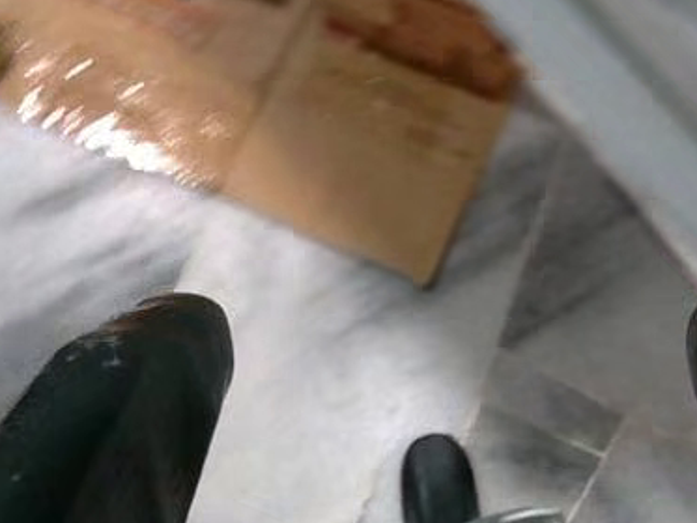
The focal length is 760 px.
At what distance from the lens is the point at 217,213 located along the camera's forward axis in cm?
75.4

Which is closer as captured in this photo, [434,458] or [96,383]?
[96,383]

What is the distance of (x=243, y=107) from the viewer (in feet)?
2.541

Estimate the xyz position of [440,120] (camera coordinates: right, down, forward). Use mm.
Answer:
(89, -137, 742)

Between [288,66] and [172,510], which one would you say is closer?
[172,510]

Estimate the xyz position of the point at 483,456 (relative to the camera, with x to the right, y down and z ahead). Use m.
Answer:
(0.121, 0.177, 0.670)

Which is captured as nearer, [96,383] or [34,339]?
[96,383]

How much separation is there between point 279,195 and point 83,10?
299 millimetres

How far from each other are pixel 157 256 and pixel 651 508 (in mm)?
514

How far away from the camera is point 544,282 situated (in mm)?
697

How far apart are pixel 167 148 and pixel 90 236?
0.113 m

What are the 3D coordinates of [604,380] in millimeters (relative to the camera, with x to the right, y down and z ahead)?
(232, 108, 670)

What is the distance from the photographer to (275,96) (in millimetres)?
773

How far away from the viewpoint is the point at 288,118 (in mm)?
765

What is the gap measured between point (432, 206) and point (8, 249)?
41.6 cm

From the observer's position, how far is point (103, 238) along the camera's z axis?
763 millimetres

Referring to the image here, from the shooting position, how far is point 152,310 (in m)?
0.092

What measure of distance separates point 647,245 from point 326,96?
13.55 inches

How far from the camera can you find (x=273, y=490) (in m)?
0.689

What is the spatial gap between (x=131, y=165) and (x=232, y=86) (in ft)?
0.416

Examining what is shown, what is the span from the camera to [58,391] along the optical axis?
70mm
